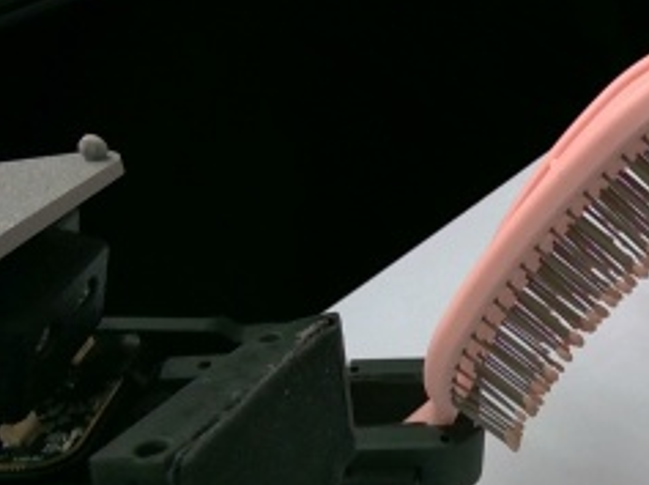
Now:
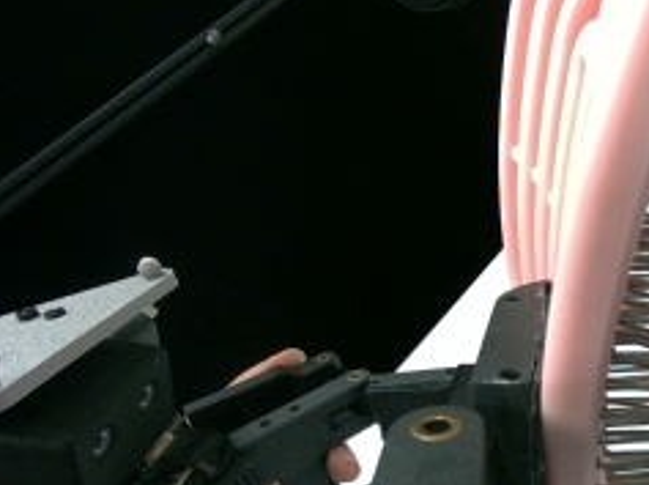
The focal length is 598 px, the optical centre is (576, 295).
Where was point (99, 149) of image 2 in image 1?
[60, 18]
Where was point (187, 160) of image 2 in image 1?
[157, 54]
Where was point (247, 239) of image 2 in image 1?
[204, 152]
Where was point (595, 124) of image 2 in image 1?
moved
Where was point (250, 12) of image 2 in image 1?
out of view
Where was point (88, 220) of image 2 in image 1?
[31, 90]
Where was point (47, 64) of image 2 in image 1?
out of view
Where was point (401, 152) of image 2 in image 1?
[385, 102]
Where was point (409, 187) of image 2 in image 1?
[385, 140]
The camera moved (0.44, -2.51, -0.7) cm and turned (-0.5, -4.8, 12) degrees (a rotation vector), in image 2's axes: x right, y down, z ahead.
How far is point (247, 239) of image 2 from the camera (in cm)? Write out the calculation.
Match in image 1: (204, 152)
Lens distortion: small
Corrected for the turn = (204, 152) rotated by (0.5, 4.8, -12) degrees = (249, 225)
Parallax in y = 225 - 239 = -14 px
Pixels from centre = 225 - 295 = -70 px
Depth = (focal length * move down - pixels from centre * move ahead) / parallax = (598 * (-2.51) - (-70) * (-0.7)) / (-14) = (-1500.98 - 49) / (-14) = -1549.98 / (-14) = 110.7 cm
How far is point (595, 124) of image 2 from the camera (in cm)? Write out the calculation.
Match in image 1: it moved, so can't triangulate
Depth ≈ 5.8 cm
